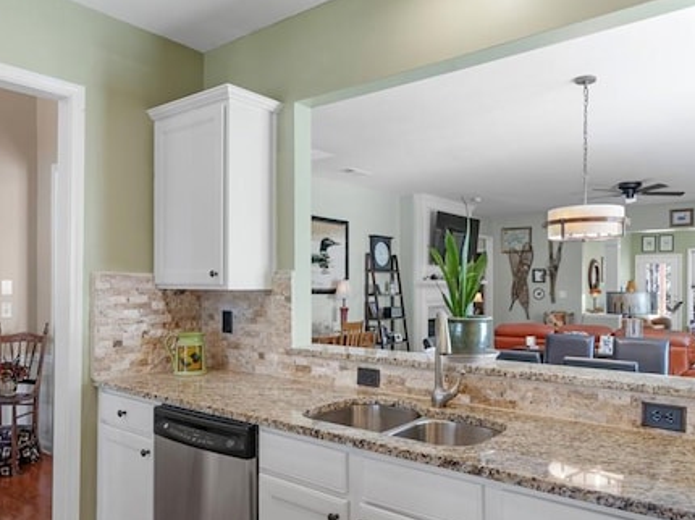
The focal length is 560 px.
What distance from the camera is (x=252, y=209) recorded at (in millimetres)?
2771

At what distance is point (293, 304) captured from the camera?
2.81 m

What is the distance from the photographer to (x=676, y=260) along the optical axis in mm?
9671

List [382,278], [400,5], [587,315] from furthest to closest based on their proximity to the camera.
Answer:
[587,315] → [382,278] → [400,5]

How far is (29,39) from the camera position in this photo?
2666 millimetres

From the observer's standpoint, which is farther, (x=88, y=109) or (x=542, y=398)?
(x=88, y=109)

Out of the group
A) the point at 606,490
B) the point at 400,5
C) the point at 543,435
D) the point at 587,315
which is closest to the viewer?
the point at 606,490

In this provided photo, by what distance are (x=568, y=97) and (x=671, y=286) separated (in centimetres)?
748

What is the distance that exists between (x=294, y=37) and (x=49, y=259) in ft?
10.0

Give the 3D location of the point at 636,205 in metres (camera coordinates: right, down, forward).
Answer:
(4.83, -0.90, 9.04)

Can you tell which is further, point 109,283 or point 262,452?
point 109,283

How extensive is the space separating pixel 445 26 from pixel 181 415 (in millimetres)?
1874

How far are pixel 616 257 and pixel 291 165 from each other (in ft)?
28.0

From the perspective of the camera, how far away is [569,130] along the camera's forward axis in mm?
4663

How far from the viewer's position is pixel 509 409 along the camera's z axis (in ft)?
6.63

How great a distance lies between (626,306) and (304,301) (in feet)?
25.6

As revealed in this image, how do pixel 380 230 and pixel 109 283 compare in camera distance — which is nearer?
pixel 109 283

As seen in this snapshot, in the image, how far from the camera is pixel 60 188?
279cm

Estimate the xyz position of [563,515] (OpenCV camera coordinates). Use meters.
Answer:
(0.53, 0.63, 1.31)

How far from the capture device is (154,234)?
3.07m

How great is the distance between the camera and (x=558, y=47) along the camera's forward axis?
3096mm

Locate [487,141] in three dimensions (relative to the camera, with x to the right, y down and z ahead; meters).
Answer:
(1.28, -1.08, 5.06)

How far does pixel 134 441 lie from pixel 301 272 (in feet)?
3.56
